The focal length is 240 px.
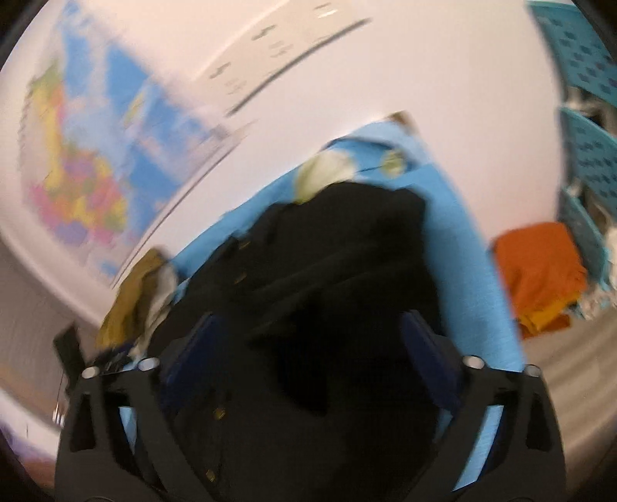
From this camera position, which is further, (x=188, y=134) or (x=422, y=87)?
(x=188, y=134)

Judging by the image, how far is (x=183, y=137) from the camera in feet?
1.100

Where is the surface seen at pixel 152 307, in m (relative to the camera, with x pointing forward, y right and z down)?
(0.442, -0.347, 0.131)

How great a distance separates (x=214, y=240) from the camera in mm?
488

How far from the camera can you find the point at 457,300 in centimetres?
14.4

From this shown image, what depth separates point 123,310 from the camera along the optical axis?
0.408 meters

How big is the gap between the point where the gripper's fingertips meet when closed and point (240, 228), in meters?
0.354

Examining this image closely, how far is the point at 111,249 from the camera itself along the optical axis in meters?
0.573

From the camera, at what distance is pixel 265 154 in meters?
0.363

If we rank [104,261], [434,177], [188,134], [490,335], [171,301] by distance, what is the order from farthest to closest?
[104,261] → [171,301] → [188,134] → [434,177] → [490,335]

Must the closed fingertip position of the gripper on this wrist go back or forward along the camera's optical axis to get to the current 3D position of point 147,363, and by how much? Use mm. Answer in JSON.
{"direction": "back", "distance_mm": 66}

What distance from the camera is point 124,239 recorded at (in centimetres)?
53.5

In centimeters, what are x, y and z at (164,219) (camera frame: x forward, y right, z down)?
(47.6, -32.9, -6.6)

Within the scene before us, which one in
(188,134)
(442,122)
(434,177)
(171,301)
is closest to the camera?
(434,177)

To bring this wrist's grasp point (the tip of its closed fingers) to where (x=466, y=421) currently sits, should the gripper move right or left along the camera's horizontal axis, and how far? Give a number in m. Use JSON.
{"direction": "right", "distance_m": 0.041}

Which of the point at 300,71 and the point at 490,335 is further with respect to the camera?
the point at 300,71

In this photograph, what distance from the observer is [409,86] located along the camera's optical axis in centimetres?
26.0

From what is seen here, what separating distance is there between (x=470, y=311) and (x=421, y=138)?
11.45 inches

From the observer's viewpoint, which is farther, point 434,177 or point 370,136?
point 370,136

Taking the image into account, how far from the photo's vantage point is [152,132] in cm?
32.1

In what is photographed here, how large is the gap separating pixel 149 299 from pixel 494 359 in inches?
22.94

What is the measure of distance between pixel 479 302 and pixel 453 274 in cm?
3.3

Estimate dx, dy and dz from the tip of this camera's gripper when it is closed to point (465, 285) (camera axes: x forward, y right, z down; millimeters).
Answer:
(17, 115, -9)

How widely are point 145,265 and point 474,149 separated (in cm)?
75.5

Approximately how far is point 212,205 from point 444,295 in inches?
16.86

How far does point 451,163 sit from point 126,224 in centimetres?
74.3

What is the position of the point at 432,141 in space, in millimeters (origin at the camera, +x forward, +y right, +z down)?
(317, 201, -172)
